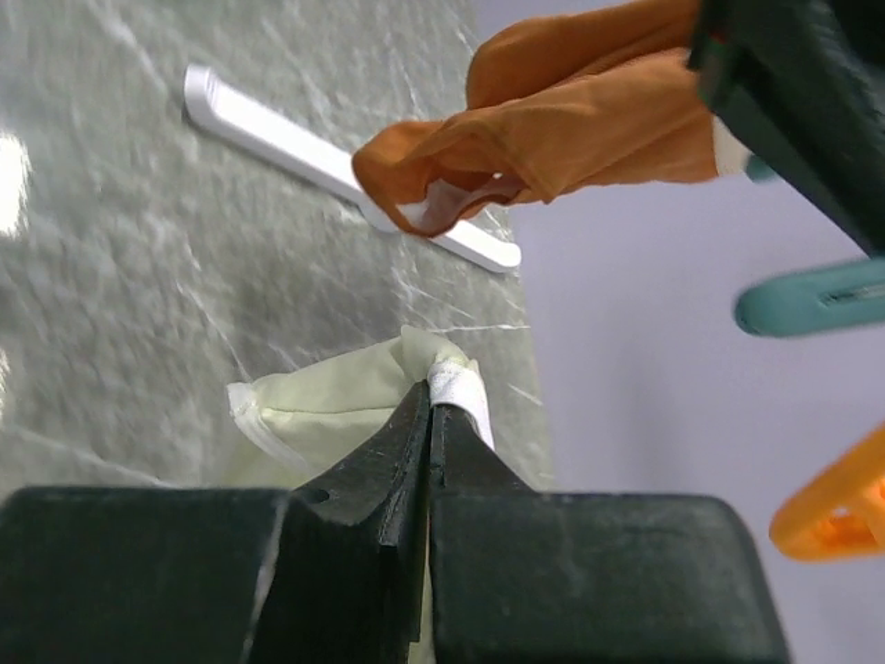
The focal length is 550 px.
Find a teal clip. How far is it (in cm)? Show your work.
Location: (827, 298)
Edges: (806, 271), (817, 332)
Size in the image = √((817 − 806)² + (332 − 271)²) = 62 px
Actual size ≈ 1.4 cm
Depth = focal length × actual size ÷ size in the image = 550 × 1.4 ÷ 62 = 12.4 cm
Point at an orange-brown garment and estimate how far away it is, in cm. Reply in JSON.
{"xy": [582, 100], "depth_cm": 25.6}
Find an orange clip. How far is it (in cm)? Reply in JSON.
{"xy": [834, 519], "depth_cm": 12.8}
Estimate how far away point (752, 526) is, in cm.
47.7
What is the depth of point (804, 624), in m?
0.445
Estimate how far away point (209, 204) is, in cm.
36.7
